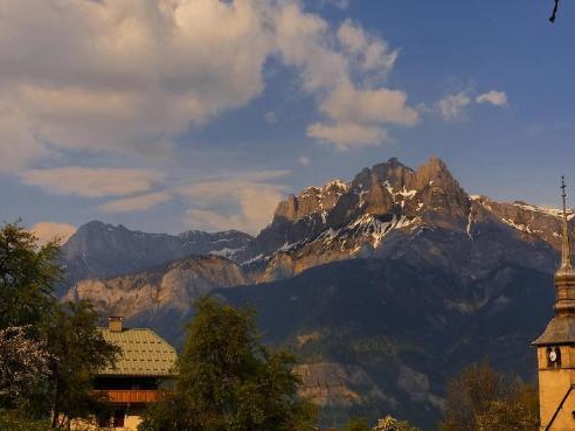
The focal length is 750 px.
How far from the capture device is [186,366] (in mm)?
52103

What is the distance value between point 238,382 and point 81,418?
1208 centimetres

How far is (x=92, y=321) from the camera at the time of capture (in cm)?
5473

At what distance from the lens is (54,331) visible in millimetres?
52608

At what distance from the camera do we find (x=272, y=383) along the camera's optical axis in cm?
5173

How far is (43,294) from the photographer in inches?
2288

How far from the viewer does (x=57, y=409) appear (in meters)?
52.7

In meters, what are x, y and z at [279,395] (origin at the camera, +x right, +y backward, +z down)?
(-0.49, -51.87, 12.35)

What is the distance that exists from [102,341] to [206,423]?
10.7m

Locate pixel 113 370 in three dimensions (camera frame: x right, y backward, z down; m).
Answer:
(-17.52, -77.09, 15.74)

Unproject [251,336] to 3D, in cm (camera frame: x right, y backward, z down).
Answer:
(-254, -5451, 876)

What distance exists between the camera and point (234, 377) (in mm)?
51811

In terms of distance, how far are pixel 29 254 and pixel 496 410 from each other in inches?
1540

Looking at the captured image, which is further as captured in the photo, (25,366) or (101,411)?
(101,411)

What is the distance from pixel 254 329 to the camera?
5488 cm

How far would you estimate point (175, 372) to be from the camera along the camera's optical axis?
58.2 meters

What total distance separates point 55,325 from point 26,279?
6.30 meters

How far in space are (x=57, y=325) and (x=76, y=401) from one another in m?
5.46

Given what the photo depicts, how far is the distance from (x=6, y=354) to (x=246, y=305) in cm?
1629
